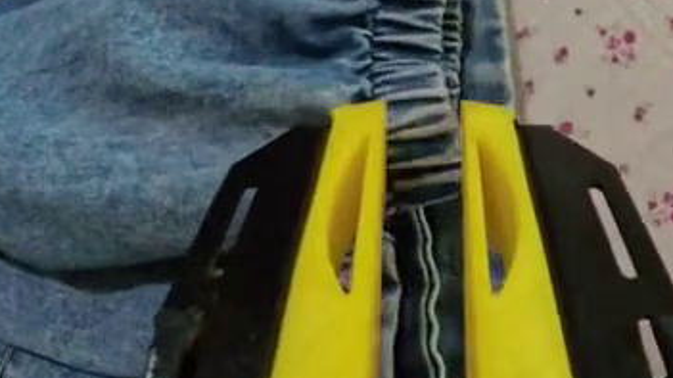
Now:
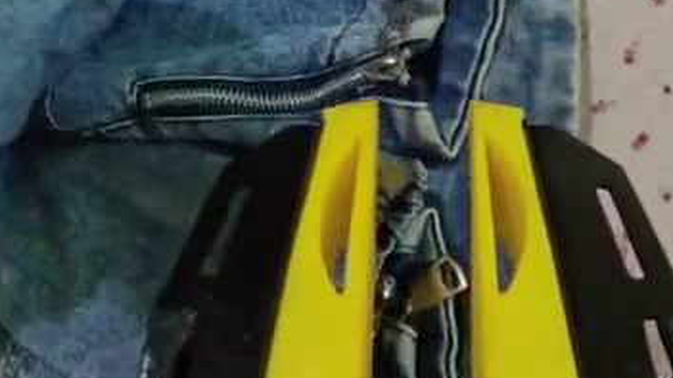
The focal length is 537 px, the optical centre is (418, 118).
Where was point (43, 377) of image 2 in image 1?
[33, 369]
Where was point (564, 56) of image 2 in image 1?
out of view
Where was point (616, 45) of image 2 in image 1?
out of view
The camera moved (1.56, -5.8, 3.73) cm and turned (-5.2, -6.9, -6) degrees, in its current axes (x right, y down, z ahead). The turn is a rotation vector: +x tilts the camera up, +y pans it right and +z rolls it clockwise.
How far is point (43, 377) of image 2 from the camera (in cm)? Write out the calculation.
Match in image 1: (33, 369)
Lens distortion: too large to triangulate
Estimated depth ~ 26.4 cm
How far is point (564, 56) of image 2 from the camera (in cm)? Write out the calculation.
Match in image 1: out of view, so can't triangulate
Estimated depth ~ 22.5 cm
